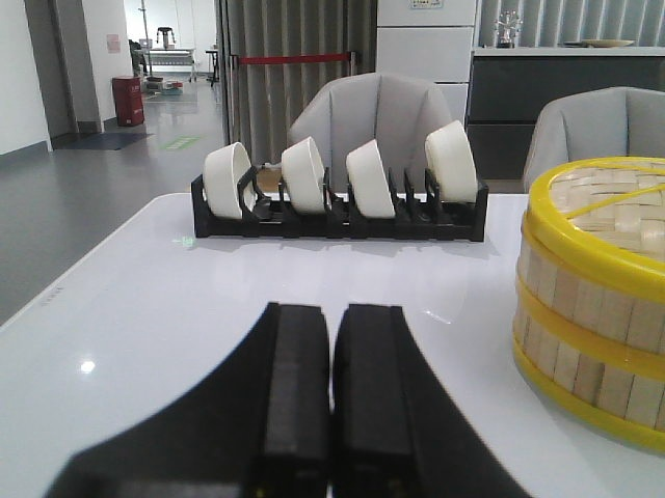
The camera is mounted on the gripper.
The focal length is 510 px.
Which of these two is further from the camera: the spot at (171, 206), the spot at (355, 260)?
The spot at (171, 206)
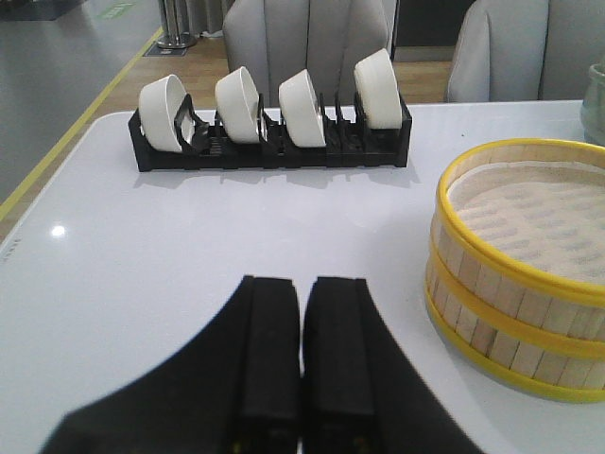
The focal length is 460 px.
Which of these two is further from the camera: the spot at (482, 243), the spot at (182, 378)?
The spot at (482, 243)
